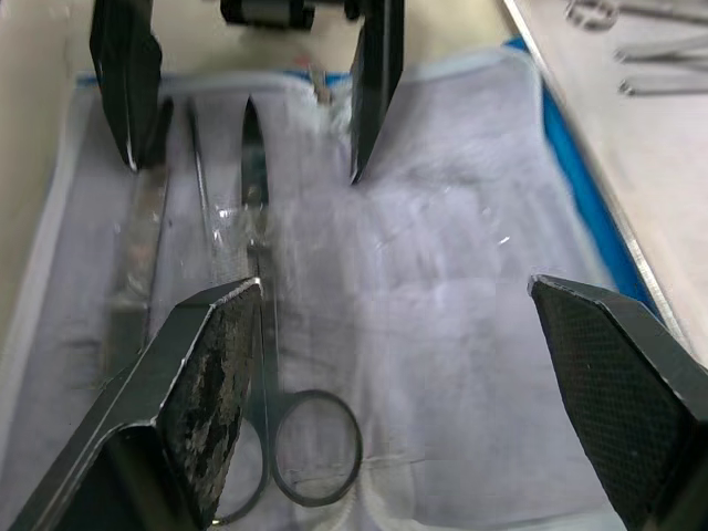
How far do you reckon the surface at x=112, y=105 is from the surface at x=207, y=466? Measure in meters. Straight line: 0.134 m.
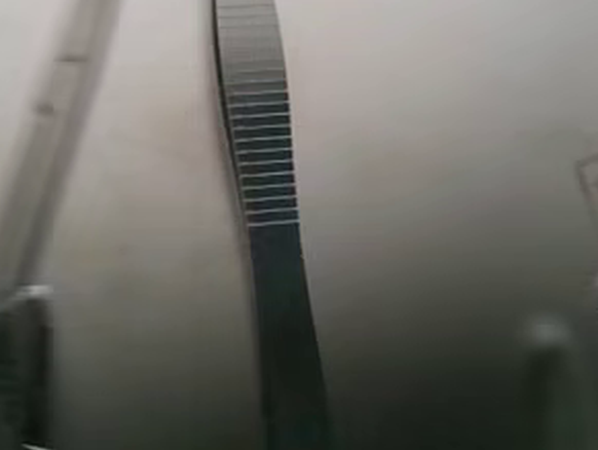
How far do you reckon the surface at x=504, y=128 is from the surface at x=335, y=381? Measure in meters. Straight line: 0.052 m.
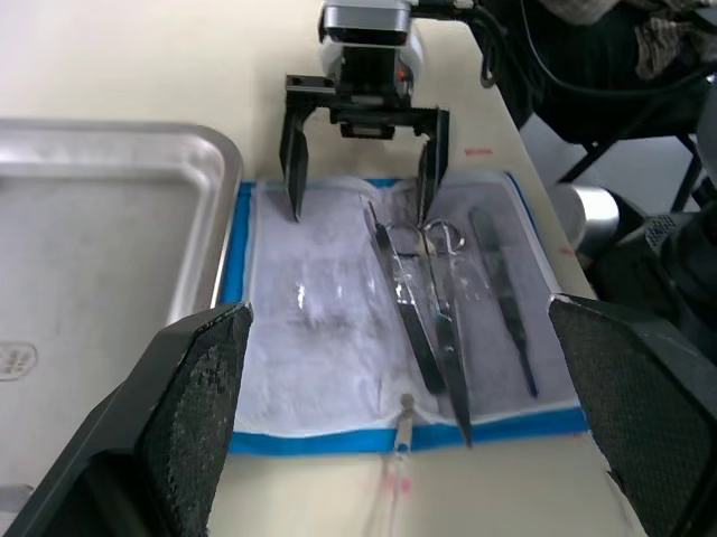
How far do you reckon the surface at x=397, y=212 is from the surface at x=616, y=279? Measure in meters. Straight line: 0.183 m.
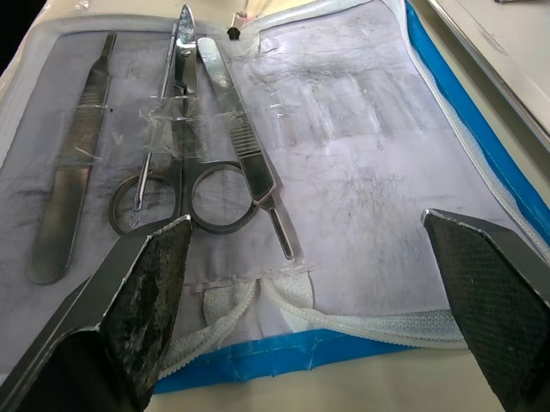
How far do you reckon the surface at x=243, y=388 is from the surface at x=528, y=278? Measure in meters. Straight line: 0.070 m.
